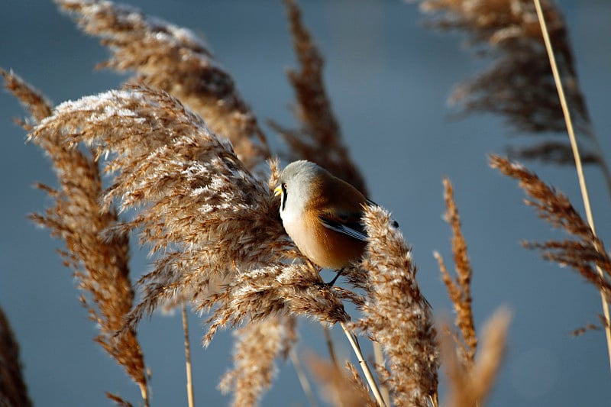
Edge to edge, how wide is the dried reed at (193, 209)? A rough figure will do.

115 millimetres

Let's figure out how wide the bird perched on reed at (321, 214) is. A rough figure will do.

50 millimetres

